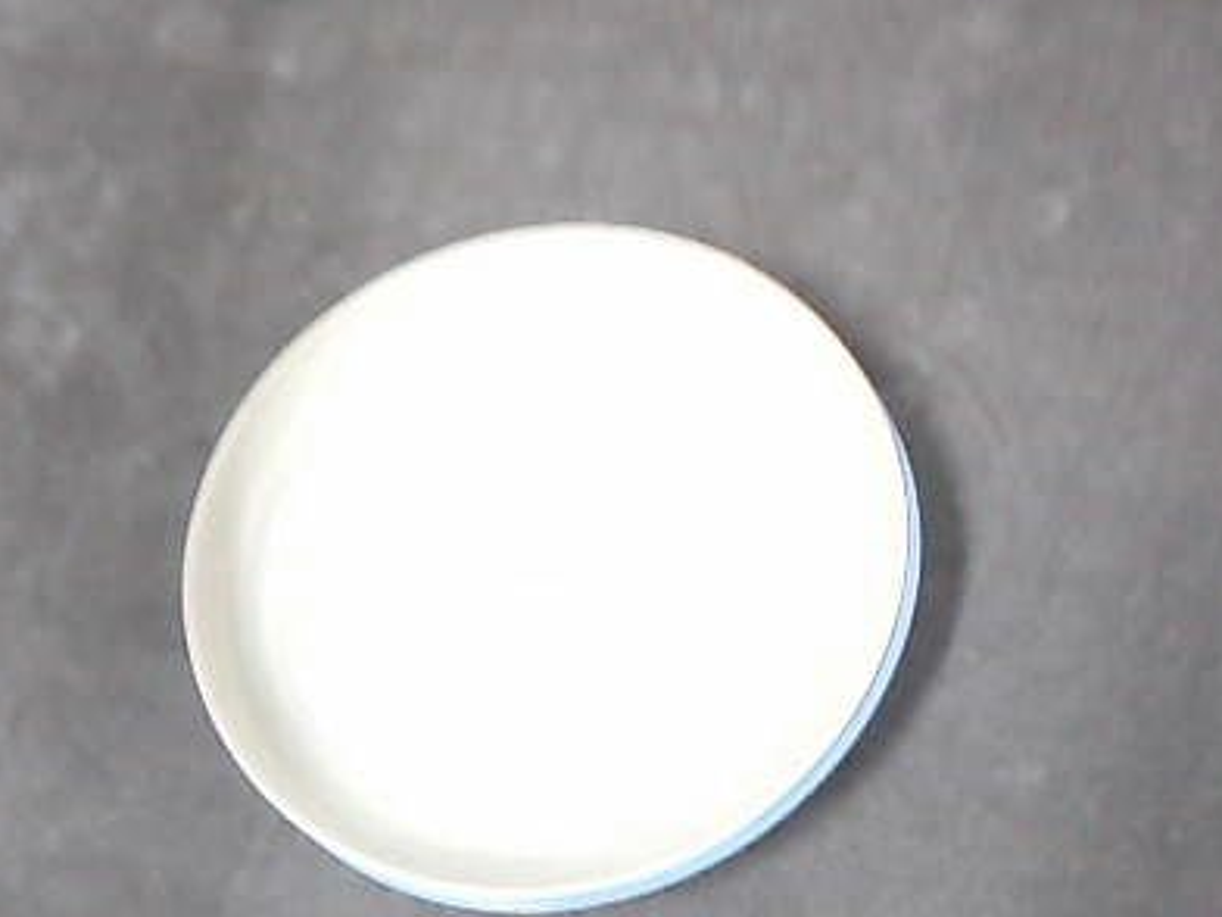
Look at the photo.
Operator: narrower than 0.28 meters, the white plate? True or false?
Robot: True.
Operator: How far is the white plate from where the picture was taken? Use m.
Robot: 0.416
